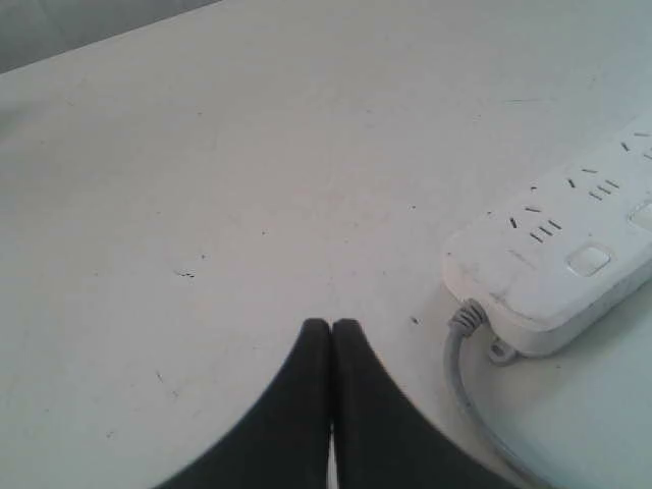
Operator: For my depth test, please say which of point (389, 146) and point (486, 376) is the farther object.
Robot: point (389, 146)
Operator: Which one is more in the foreground, point (40, 22) or point (452, 297)?
Robot: point (452, 297)
Operator: Based on this photo, what's the distance between point (452, 297) and point (40, 22)? Give it in millimetres. Number only.
Robot: 613
